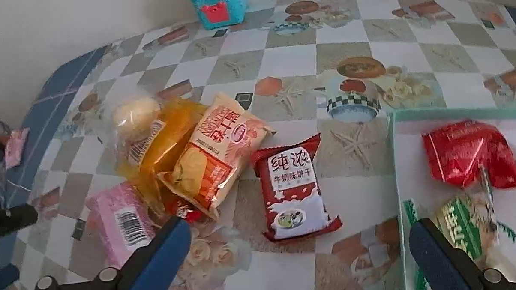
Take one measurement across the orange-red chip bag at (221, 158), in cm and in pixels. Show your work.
Real size ≈ 5.2 cm
Endpoints: (190, 136), (241, 173)
Apparent size = √((241 − 190)² + (173 − 136)²) = 63 px
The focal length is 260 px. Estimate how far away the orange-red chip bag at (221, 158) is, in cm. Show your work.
Distance from the camera = focal length × real size ÷ apparent size = 260 × 5.2 ÷ 63 = 21.5 cm
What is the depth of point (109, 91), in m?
0.349
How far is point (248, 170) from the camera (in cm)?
22.8
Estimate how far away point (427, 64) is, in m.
0.275
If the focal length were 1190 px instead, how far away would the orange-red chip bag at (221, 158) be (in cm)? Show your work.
Distance from the camera = focal length × real size ÷ apparent size = 1190 × 5.2 ÷ 63 = 98.2 cm
